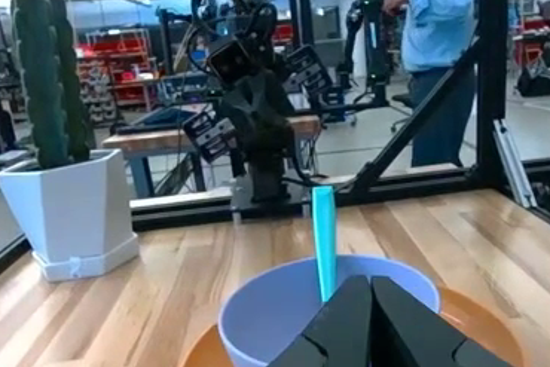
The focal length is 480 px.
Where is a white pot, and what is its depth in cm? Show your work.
Pixel: (69, 199)
Edges: (60, 169), (78, 277)
Span in the image = √((78 - 60)² + (277 - 169)²) = 109 px
Actual span ≈ 14.0 cm
Depth = focal length × actual span / span in the image = 480 × 14.0 / 109 = 61.7 cm
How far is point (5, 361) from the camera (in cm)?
44.7
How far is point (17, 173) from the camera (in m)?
0.57
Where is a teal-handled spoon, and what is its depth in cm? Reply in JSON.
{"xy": [323, 192], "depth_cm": 41.7}
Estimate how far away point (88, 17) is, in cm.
429.0
